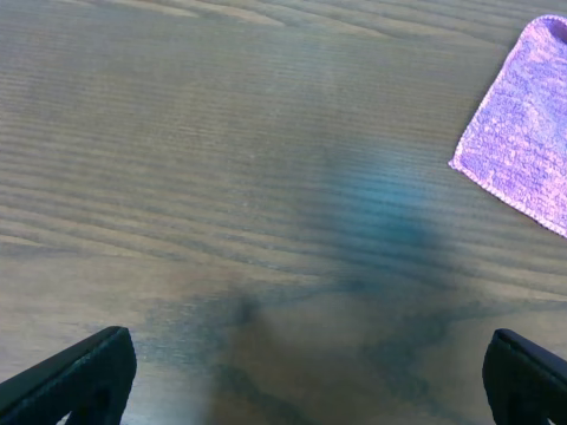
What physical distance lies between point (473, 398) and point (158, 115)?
0.726 feet

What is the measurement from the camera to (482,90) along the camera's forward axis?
9.52 inches

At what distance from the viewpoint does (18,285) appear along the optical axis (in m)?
0.186

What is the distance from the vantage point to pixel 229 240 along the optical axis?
0.641 ft

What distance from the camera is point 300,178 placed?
0.212m

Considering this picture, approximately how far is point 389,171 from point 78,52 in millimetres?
216

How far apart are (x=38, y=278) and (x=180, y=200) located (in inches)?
2.95

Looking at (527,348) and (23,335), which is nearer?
(527,348)

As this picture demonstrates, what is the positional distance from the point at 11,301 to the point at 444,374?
199 millimetres

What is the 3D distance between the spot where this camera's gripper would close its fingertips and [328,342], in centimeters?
8.2

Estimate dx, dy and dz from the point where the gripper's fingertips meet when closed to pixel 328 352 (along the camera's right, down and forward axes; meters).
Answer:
(0.016, 0.028, 0.074)

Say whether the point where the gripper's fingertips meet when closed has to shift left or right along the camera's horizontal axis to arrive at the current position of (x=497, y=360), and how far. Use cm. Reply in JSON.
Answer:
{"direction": "right", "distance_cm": 4.6}

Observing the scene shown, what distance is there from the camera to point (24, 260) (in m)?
0.192

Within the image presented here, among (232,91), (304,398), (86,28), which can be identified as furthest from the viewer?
(86,28)

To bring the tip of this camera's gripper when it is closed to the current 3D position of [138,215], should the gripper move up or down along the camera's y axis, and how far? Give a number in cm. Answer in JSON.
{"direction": "up", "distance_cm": 3.2}

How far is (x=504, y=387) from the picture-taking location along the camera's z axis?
0.274ft

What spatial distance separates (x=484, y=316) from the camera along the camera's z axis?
0.572 feet

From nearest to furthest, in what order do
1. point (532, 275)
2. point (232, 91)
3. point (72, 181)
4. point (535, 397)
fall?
point (535, 397), point (532, 275), point (72, 181), point (232, 91)

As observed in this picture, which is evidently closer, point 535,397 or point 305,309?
point 535,397

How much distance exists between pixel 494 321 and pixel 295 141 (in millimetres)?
140

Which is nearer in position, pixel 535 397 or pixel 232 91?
pixel 535 397

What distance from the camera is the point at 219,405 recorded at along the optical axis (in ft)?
0.527

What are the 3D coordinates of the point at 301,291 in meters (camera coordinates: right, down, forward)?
(0.009, 0.037, 0.182)

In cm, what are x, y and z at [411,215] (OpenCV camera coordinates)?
(6.8, 0.2, 20.0)

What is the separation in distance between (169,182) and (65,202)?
5.4 centimetres

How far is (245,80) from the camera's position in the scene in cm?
24.6

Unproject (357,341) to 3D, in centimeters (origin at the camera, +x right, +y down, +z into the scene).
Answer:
(3.4, 5.8, 17.1)
